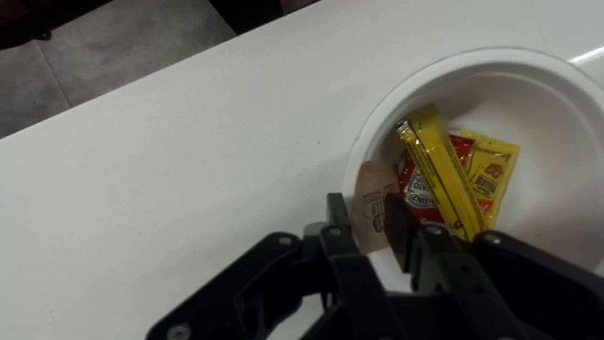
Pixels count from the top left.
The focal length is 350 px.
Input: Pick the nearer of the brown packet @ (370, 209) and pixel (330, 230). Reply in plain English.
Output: The brown packet @ (370, 209) and pixel (330, 230) differ in depth, and the closer of them is pixel (330, 230).
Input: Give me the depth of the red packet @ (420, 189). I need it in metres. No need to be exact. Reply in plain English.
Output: The depth of the red packet @ (420, 189) is 0.21 metres.
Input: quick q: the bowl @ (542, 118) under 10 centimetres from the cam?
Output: Nope.
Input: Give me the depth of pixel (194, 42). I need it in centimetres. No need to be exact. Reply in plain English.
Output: The camera is separated from pixel (194, 42) by 114 centimetres.
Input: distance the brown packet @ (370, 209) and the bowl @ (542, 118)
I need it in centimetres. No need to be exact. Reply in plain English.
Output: Straight-line distance, the brown packet @ (370, 209) to the bowl @ (542, 118): 11 centimetres.
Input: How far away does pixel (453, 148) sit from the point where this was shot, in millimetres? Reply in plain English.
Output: The z-distance from the camera to pixel (453, 148) is 213 millimetres.
